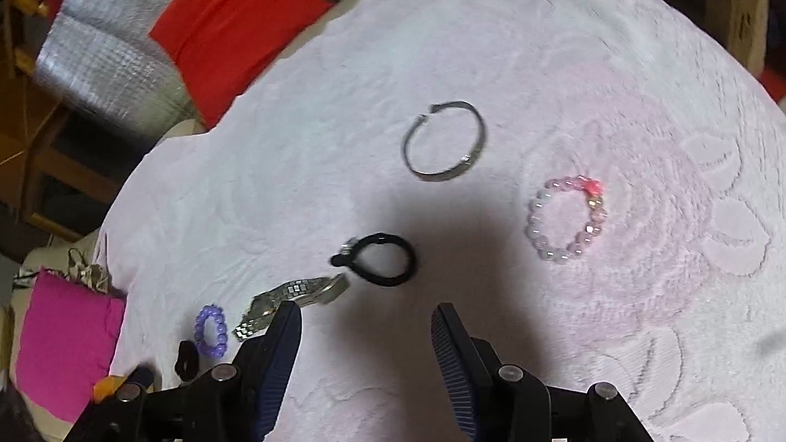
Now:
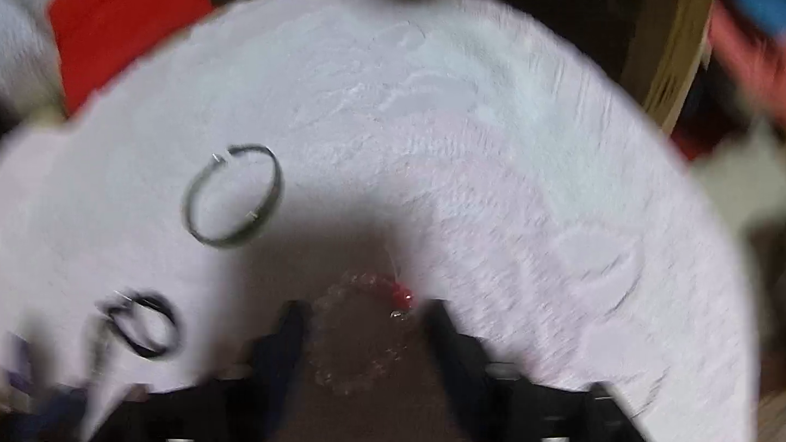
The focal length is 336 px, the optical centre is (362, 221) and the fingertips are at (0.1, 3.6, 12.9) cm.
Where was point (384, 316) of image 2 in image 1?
[585, 201]
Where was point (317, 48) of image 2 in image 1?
[469, 22]
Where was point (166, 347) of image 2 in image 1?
[406, 272]
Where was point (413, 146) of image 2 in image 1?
[576, 89]
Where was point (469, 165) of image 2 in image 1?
[616, 98]
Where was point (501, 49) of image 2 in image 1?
[612, 8]
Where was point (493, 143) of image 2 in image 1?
[628, 81]
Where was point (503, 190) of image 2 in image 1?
[642, 113]
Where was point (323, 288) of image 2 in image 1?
[536, 192]
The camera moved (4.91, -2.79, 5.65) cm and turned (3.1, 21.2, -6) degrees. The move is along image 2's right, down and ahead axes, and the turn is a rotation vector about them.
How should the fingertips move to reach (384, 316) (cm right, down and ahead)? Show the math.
Match in image 1: (585, 201)
Lens distortion: large, but it mostly cancels out here
With the camera's turn undone = (585, 201) rotated by (-3.1, -21.2, 6) degrees = (436, 235)
Shift in y = 235 − 316 = -81 px
Pixels from centre = 235 − 221 = 14 px
Depth = (focal length × move down − pixels from centre × move ahead) ÷ shift = (336 × (-2.79) − 14 × 5.65) ÷ (-81) = (-937.44 − 79.1) ÷ (-81) = -1016.54 ÷ (-81) = 12.5 cm
Right of the camera = (x − centre x) × depth ÷ focal length = (384 − 362) × 12.5 ÷ 336 = 0.8 cm
Down from the camera = (y − centre y) × depth ÷ focal length = (316 − 221) × 12.5 ÷ 336 = 3.5 cm
From the fingertips = (right, down, depth) − fingertips = (0.8, 3.5, 12.5) − (0.1, 3.6, 12.9) = (0.7, -0.1, -0.4) cm
If I closed now, would that point be between the fingertips? yes
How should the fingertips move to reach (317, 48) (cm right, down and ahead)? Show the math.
Match in image 1: (469, 22)
Lens distortion: too large to triangulate
Depth by eye ≈ 23.3 cm
Right of the camera ≈ -3.5 cm
Down from the camera ≈ -13.4 cm
From the fingertips = (right, down, depth) − fingertips = (-3.5, -13.4, 23.3) − (0.1, 3.6, 12.9) = (-3.6, -17.0, 10.4) cm
If I closed now, would that point be between the fingertips? no
